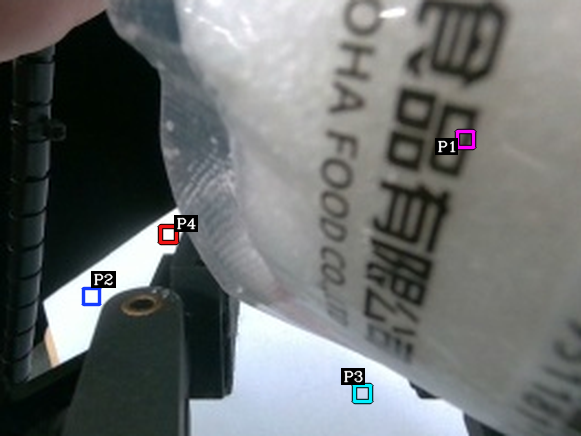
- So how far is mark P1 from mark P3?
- 22.2 centimetres
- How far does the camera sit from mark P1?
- 4.4 centimetres
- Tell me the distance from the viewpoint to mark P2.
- 37.5 centimetres
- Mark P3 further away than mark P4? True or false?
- False
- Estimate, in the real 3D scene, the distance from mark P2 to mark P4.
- 7.7 centimetres
